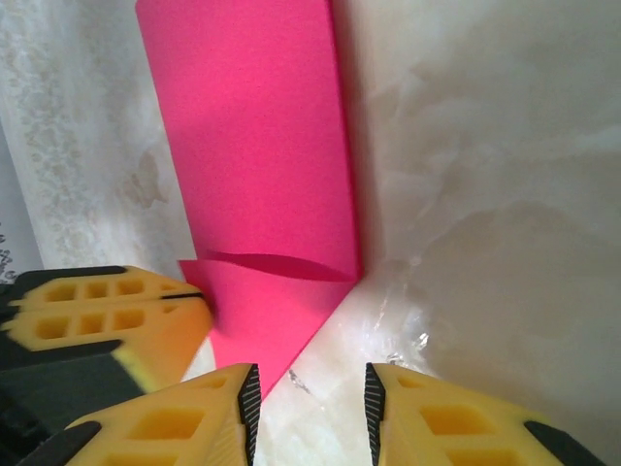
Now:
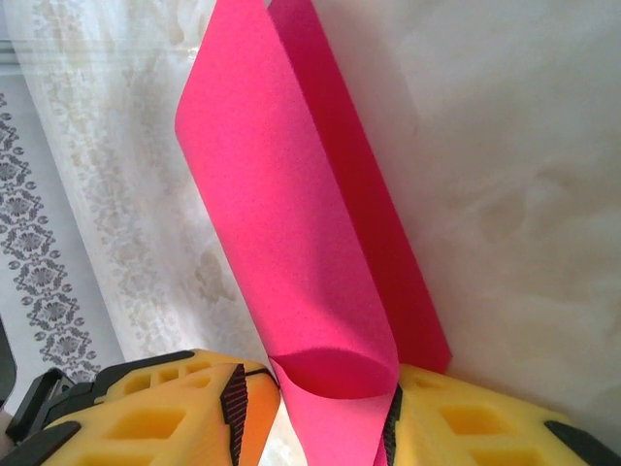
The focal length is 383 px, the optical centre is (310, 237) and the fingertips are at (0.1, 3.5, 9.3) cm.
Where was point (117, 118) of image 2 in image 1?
[63, 9]
